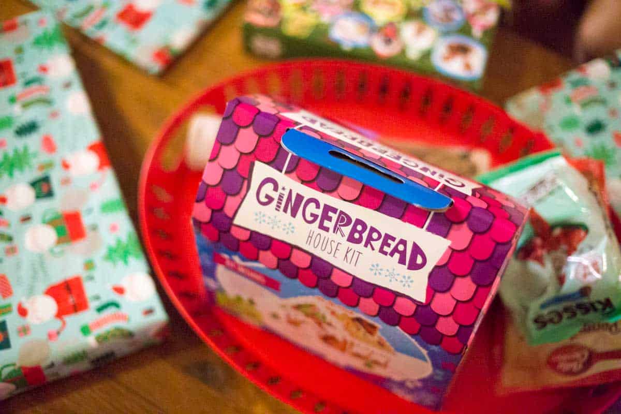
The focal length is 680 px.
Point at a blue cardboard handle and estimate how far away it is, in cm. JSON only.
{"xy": [364, 170], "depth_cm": 41.6}
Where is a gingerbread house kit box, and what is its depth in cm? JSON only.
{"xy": [349, 245], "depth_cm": 42.4}
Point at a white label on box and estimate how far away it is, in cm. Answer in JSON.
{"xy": [341, 232], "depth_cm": 42.5}
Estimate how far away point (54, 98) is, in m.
0.61
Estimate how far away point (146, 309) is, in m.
0.51
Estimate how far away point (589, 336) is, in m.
0.49
